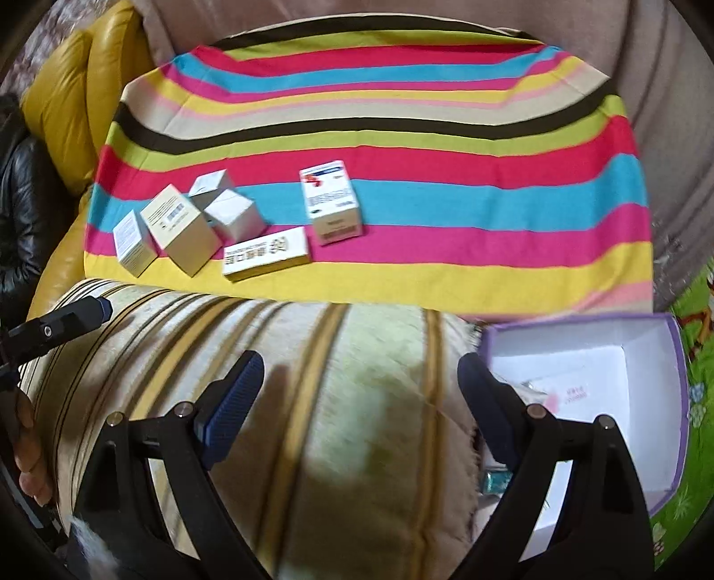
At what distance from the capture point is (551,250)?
8.73 inches

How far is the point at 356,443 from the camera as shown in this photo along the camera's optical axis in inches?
4.12

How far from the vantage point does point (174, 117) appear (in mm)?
384

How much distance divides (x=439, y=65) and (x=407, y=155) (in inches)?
13.48

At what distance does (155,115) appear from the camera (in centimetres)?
35.4

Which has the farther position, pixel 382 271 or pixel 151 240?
pixel 151 240

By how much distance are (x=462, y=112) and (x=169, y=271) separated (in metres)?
0.468

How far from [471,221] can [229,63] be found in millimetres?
655

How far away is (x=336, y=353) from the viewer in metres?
0.142

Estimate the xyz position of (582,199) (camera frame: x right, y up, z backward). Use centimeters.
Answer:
(25.0, 8.9, -22.8)

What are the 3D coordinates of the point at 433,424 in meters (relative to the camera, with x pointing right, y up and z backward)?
(0.036, -0.074, -0.120)

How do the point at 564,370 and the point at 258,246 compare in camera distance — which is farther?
the point at 564,370

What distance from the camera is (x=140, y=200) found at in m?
0.320

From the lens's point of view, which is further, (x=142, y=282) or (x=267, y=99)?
(x=267, y=99)

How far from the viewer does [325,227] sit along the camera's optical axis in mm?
225

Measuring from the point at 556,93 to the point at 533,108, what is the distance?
0.061 meters

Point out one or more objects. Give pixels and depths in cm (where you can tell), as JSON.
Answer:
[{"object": "purple-rimmed storage box", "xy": [670, 402]}, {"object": "red-marked box", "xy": [330, 203], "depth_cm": 21.8}, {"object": "teal packet", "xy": [496, 480]}, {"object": "green cartoon mat", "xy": [701, 312]}]

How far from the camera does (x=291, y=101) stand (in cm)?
42.5
